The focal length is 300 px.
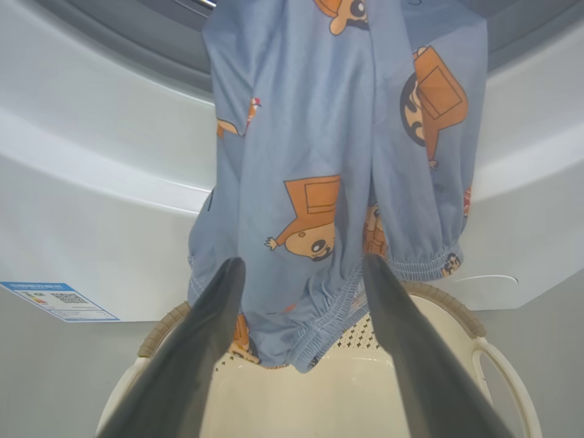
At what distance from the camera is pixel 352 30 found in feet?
0.36

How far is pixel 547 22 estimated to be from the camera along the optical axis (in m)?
0.11

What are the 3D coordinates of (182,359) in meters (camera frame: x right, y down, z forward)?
(-0.024, 0.031, 0.067)

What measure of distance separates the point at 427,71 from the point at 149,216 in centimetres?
17.2

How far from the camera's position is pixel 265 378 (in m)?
0.33

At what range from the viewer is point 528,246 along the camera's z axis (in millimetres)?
211

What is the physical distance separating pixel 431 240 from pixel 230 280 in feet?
0.33

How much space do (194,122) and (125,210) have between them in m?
0.07

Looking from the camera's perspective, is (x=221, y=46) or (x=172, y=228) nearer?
(x=221, y=46)

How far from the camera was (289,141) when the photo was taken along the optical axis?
0.12 meters

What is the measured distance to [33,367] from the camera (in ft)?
1.16

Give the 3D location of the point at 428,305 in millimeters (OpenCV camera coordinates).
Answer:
(116, 74, 246)

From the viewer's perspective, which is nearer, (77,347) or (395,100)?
(395,100)

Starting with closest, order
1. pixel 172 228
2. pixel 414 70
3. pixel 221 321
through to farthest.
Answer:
pixel 221 321 < pixel 414 70 < pixel 172 228

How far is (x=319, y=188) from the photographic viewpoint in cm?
12.4

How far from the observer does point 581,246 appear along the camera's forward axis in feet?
0.69

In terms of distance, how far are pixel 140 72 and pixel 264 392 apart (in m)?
0.32

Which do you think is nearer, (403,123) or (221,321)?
(221,321)

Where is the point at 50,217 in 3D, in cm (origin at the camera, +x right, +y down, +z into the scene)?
(-15.3, -0.1, 19.2)

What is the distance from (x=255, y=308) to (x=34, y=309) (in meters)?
0.41

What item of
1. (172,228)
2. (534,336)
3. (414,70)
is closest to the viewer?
(414,70)

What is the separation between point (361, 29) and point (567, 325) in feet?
1.45

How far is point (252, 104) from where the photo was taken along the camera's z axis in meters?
0.11
